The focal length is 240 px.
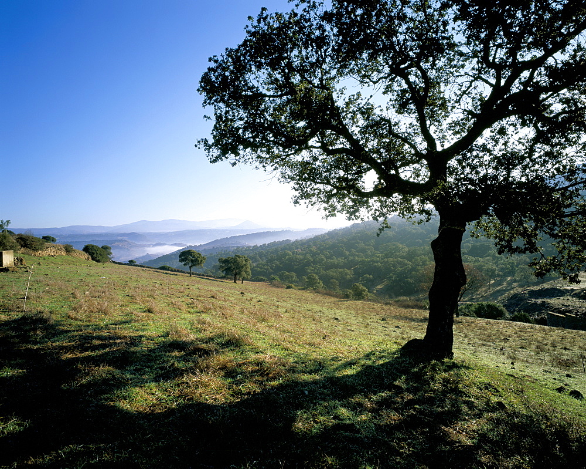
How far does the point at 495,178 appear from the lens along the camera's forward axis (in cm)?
692

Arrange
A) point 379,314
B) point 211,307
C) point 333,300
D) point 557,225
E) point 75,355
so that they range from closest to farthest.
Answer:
point 75,355
point 557,225
point 211,307
point 379,314
point 333,300

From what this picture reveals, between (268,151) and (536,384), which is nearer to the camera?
(536,384)

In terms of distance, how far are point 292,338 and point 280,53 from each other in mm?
10014

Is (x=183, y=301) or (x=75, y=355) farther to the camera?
(x=183, y=301)

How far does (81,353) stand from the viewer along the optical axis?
5.08 metres

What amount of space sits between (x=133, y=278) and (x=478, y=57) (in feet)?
101

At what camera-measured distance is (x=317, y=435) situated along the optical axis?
3.49 metres

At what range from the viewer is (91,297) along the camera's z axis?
11.0 m

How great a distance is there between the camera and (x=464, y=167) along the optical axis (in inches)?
297

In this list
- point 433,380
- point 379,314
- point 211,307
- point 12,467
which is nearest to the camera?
point 12,467

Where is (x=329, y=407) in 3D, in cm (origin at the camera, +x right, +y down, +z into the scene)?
(65, 304, 424)

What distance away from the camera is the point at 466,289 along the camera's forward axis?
34812mm

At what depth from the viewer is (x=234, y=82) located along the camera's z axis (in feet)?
29.9

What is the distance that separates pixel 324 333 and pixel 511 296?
65.9m

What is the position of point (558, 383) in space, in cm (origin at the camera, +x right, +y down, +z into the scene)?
(803, 448, 727)

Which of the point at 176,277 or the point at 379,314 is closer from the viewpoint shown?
the point at 379,314

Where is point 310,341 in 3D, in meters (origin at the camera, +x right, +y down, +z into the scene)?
(0.60, 3.57, 8.02)

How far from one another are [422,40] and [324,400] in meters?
10.5

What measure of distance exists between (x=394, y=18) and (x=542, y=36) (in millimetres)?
4146

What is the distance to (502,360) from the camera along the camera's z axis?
9469mm

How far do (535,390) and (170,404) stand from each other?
28.1 feet

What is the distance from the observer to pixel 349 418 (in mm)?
4008
